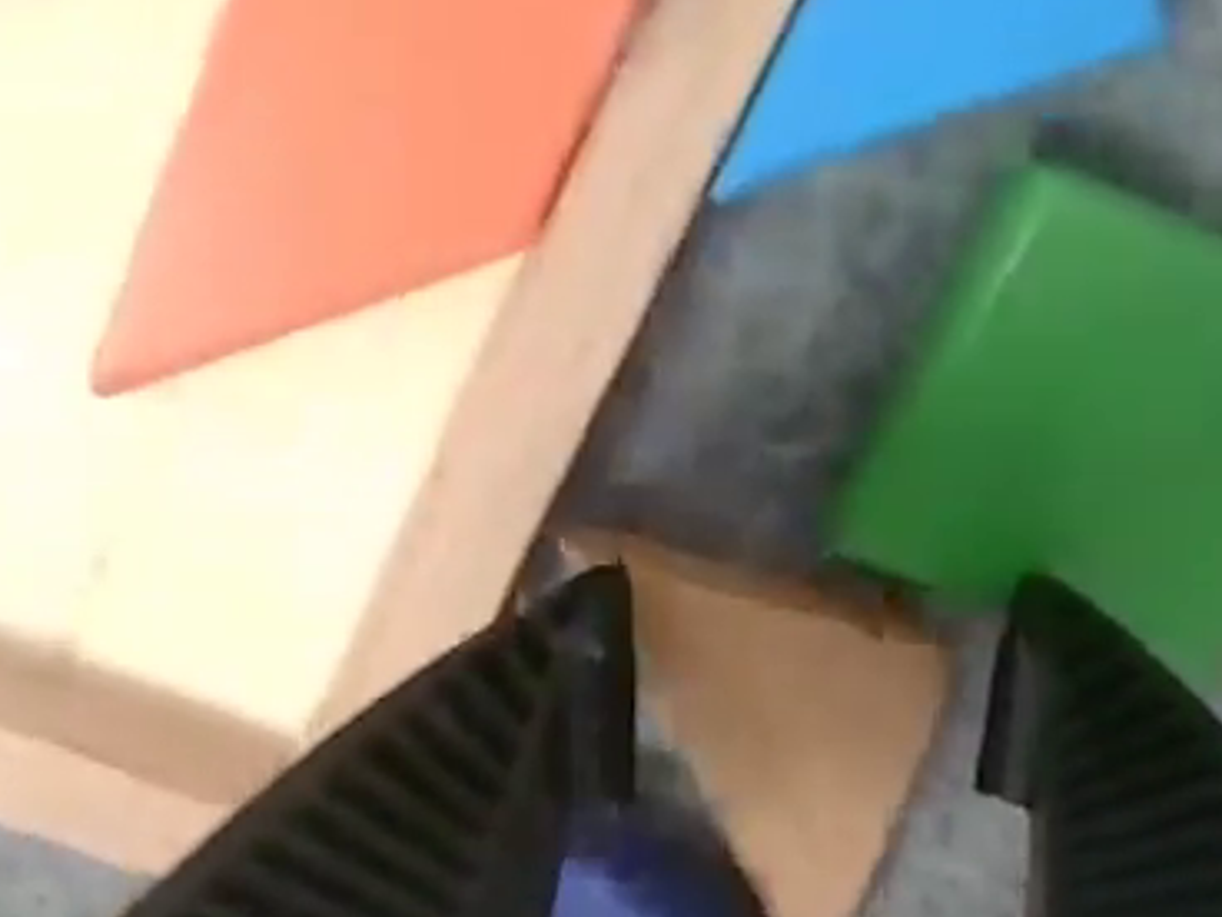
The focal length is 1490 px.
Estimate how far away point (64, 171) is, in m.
0.111
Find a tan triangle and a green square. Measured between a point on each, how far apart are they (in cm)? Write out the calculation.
Tan triangle: at (801, 702), depth ≈ 12.3 cm
Green square: at (1140, 410), depth ≈ 11.5 cm
Offset across the image ≈ 3.5 cm
Depth offset = 12.3 − 11.5 = 0.8 cm
Straight-line distance = √(offset across the image² + depth offset²) = √(3.5² + 0.8²) = 3.6 cm
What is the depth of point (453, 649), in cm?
10.8
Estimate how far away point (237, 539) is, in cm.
12.2
